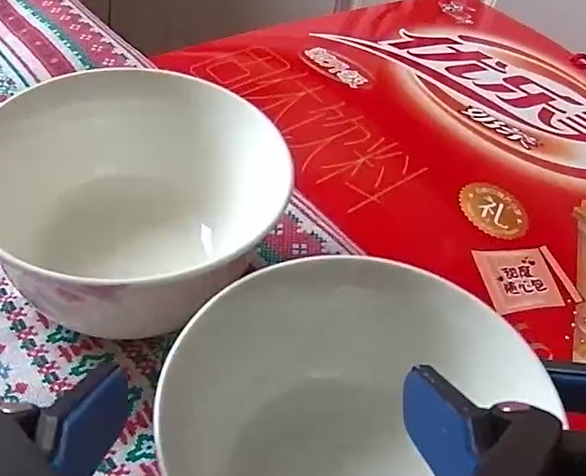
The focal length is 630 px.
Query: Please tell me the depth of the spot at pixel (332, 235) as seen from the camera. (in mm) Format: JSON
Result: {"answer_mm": 264}
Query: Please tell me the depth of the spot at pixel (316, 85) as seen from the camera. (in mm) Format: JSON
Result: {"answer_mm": 365}
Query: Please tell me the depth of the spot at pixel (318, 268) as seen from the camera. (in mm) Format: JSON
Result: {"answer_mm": 184}
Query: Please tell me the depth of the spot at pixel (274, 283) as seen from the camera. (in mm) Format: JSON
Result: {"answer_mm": 179}
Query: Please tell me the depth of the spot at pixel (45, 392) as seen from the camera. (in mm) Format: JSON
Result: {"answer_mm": 191}
